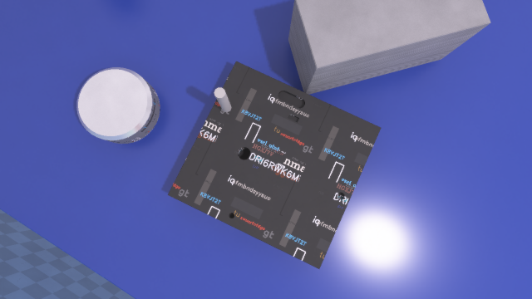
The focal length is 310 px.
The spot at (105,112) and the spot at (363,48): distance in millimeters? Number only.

281

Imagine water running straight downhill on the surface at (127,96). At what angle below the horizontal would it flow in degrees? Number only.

0

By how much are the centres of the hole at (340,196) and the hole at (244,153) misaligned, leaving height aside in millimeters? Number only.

117

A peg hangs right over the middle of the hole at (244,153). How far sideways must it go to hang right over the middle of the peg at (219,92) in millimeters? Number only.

57

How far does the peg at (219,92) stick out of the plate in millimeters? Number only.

55

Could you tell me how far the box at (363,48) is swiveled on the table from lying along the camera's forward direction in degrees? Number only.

73

